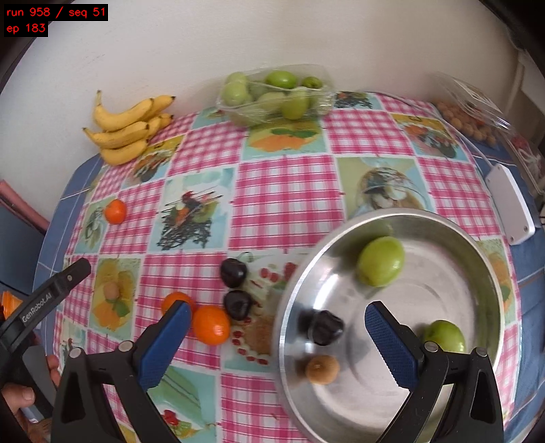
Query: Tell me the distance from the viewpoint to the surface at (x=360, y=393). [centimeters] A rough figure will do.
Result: 14 cm
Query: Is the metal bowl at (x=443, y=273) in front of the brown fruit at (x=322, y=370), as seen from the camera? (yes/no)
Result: no
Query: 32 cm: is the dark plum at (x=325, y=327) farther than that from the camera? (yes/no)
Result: no
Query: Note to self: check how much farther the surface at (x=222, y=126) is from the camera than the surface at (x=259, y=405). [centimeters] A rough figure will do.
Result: 17 cm
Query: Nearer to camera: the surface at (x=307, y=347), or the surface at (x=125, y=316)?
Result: the surface at (x=307, y=347)
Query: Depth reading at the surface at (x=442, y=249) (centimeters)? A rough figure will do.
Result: 17 cm
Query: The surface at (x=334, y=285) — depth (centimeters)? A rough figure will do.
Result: 18 cm
